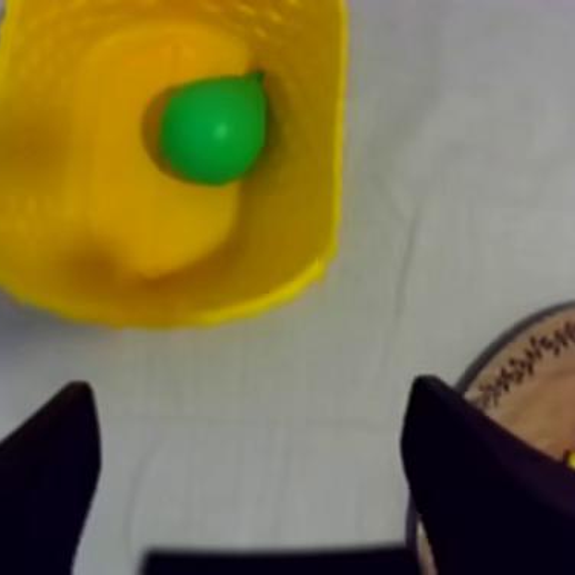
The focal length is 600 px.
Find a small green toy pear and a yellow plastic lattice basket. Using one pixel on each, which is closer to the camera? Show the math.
Small green toy pear: at (213, 129), depth ≈ 34.4 cm
Yellow plastic lattice basket: at (37, 260), depth ≈ 31.1 cm
Compare the depths: 31.1 < 34.4
Answer: yellow plastic lattice basket
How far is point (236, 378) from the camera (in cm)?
41.4
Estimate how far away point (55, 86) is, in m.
0.35
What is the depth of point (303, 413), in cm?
41.6
